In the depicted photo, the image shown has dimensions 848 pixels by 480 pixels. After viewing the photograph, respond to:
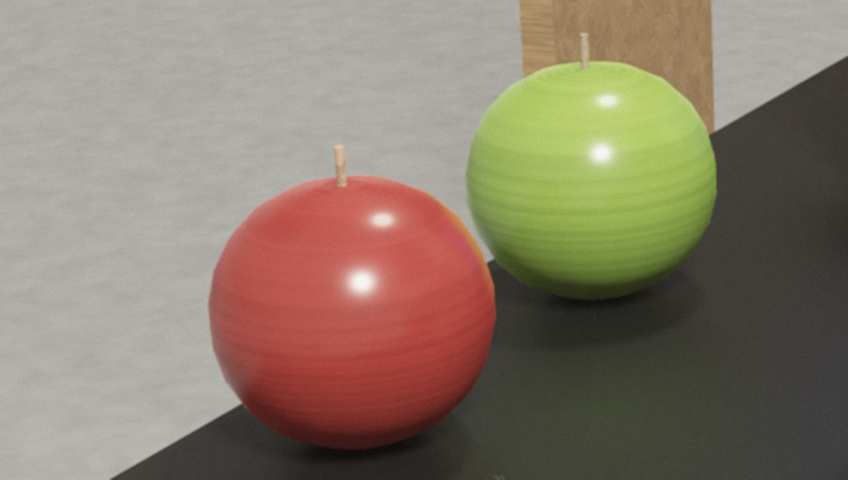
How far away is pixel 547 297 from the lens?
2.277ft

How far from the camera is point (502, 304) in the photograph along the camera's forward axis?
27.19 inches

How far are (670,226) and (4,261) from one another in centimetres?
315.1

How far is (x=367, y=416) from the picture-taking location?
0.564m

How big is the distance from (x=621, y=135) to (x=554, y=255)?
0.040 metres

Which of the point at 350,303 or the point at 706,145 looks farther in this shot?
the point at 706,145

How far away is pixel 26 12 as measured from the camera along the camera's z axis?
5637 mm

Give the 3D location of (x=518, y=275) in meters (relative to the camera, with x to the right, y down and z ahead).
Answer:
(0.028, 0.011, 0.679)

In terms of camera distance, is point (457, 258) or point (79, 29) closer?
point (457, 258)

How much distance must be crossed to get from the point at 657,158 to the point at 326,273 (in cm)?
13.8

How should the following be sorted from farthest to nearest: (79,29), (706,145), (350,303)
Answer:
(79,29), (706,145), (350,303)

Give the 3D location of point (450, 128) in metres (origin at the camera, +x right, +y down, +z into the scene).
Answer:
(0.051, -0.213, 4.332)

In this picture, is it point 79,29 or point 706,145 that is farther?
point 79,29

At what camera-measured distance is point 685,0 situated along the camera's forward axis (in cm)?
249.1

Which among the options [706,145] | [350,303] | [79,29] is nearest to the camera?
[350,303]

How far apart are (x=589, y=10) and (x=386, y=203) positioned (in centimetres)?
176.5

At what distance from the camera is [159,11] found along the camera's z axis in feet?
18.194

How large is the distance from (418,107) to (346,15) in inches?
36.27

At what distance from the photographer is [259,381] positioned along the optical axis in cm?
56.6

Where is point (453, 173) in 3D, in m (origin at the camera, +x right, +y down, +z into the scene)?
(0.053, -0.118, 4.039)

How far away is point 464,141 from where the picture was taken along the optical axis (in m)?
4.237

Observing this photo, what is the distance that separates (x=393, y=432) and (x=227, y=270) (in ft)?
0.192

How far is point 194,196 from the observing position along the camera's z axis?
4.006 m
